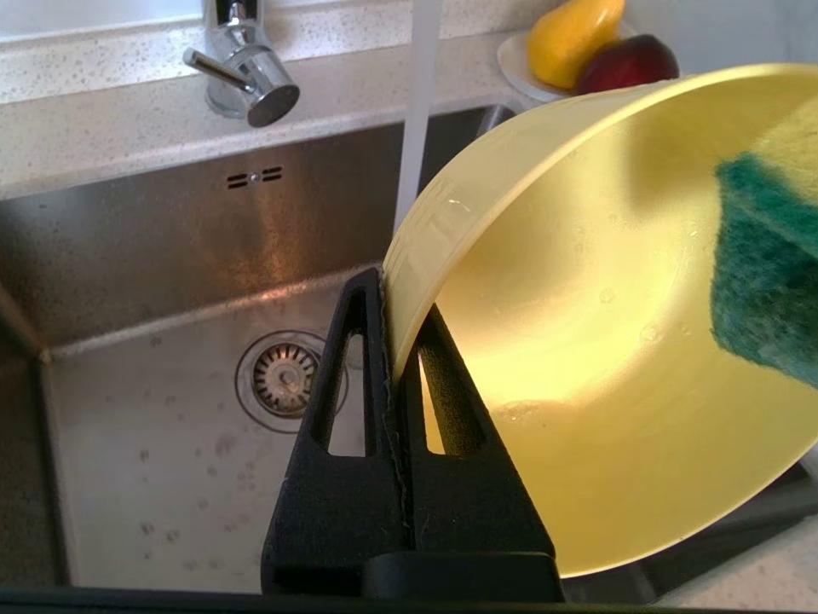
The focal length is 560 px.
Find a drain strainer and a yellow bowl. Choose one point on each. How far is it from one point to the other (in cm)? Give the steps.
Drain strainer: at (279, 363), depth ~ 56.1 cm
Yellow bowl: at (562, 299), depth ~ 18.6 cm
Gap in the image plane ~ 13.9 cm
Depth gap = 56.1 - 18.6 = 37.5 cm
Straight-line distance = sqrt(gap in the image plane**2 + depth gap**2) = sqrt(13.9**2 + 37.5**2) = 40.0 cm
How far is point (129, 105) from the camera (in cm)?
44.3
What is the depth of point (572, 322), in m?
0.188
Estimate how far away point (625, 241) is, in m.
0.175
